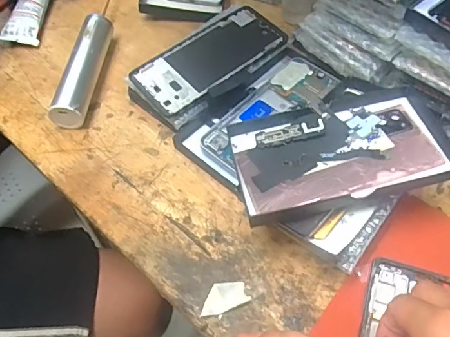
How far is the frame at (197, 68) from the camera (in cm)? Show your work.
Edges: (146, 99), (268, 20)
Real span: about 15.4 cm
Span in pixels = sqrt((268 - 146)^2 + (99 - 20)^2) = 145 px
Focal length: about 430 px
Depth = focal length * real span / span in pixels = 430 * 15.4 / 145 = 45.7 cm
